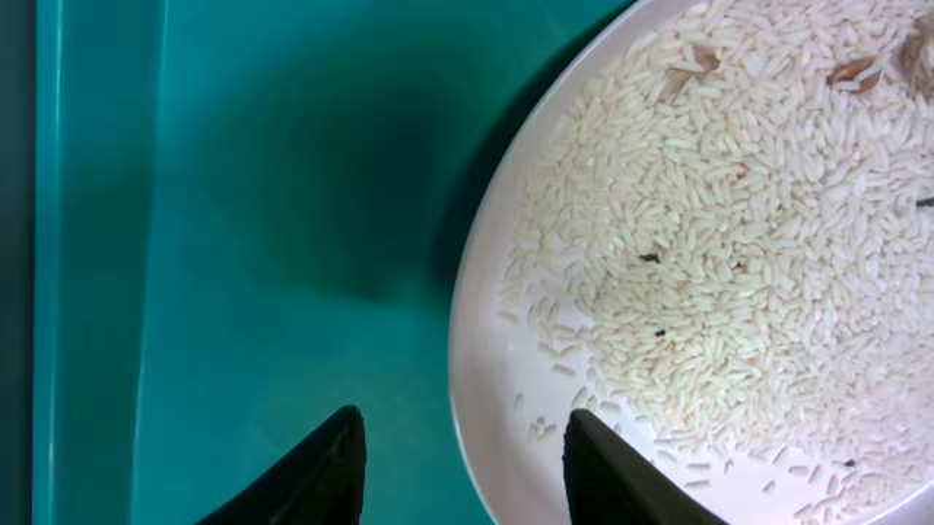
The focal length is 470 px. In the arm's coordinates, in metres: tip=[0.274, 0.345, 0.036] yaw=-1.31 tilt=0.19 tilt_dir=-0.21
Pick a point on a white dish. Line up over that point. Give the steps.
White dish: pixel (498, 371)
Where the gripper would land: (451, 355)
Offset right in the image ≈ 0.012 m
Offset up in the image ≈ -0.002 m
Image right, in the arm's axes = (cos(yaw), sin(yaw)) = (cos(-1.31), sin(-1.31)) = (0.258, -0.966)
Image up, in the arm's axes = (-sin(yaw), cos(yaw)) = (0.966, 0.258)
Move = offset right · image right + offset up · image up = 0.012 · (0.258, -0.966) + (-0.002) · (0.966, 0.258) = (0.001, -0.012) m
New position = tip + move = (0.274, 0.345) + (0.001, -0.012) = (0.275, 0.333) m
Distance to move = √(0.001² + (-0.012)²) = 0.012 m
Already lined up (within 0.02 m)? 0.012 < 0.02, so yes
